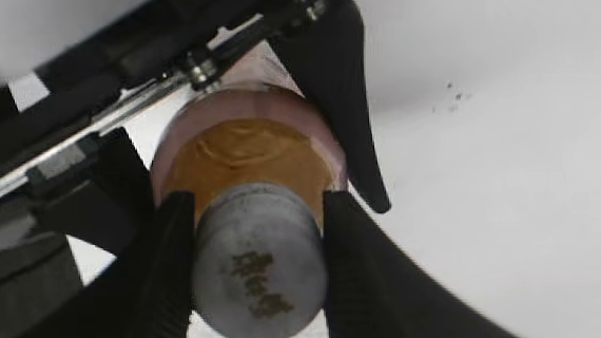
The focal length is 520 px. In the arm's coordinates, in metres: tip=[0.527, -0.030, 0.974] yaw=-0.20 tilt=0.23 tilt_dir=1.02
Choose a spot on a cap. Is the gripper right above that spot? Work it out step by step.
Cap: at (255, 280)
Going straight down, the gripper lands at: (260, 232)
Gap right in the picture ≈ -0.003 m
Gap up in the picture ≈ 0.001 m
Picture right, in the arm's axes = (cos(yaw), sin(yaw)) = (cos(-0.20), sin(-0.20)) = (0.980, -0.199)
Picture up, in the arm's axes = (-sin(yaw), cos(yaw)) = (0.199, 0.980)
Move = gap right · picture right + gap up · picture up = -0.003 · (0.980, -0.199) + 0.001 · (0.199, 0.980) = (-0.003, 0.002) m
Target = tip + move = (0.527, -0.030) + (-0.003, 0.002) = (0.524, -0.028) m
Distance to move = √((-0.003)² + 0.002²) = 0.004 m
Lined up (within 0.02 m)? 0.004 < 0.02, so yes
